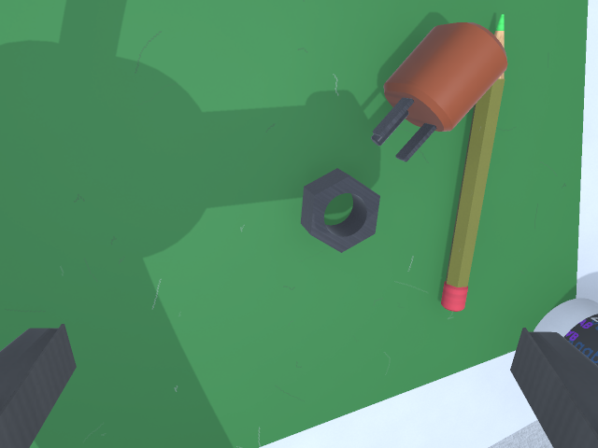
[request] Distance of the nut at 352,224 relative to the spot at pixel 152,300, in cm? A rough figure will do. Digits only.
[reply] 8
[request] Estimate the distance that separates the spot at pixel 525,93 and the pencil at 473,190. I need it in cm. A rough figure will do. Digits only.
[reply] 5
[request] depth check: the nut at 352,224 vs the charger at 441,82, which is farther
[reply] nut
[request] What depth would a depth sensor at the camera report for the pencil at 473,190, in cm? A rough figure will do. Digits only.
[reply] 19
[request] Okay, the spot at pixel 88,49 versus the spot at pixel 316,399: which one's closer to the camera?
[reply] spot at pixel 88,49
[request] From this vantage point, how far off is the spot at pixel 152,300, in cm? A rough figure will do. Digits only.
[reply] 17
